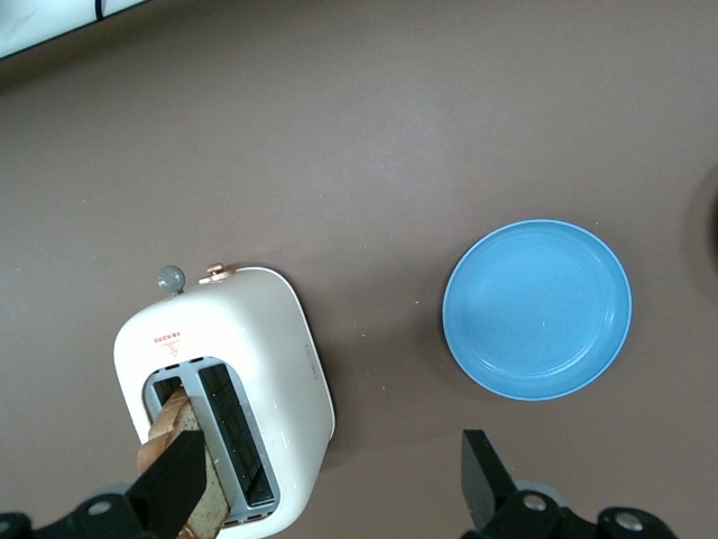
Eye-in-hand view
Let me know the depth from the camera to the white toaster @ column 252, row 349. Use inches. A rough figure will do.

That's 14 inches.

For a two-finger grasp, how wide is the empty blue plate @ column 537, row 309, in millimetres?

Around 200 millimetres, I'd say.

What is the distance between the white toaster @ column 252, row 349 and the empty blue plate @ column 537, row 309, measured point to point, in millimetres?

Straight line: 313 millimetres.

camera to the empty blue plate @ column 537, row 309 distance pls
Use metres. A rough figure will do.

Roughly 0.48 metres.

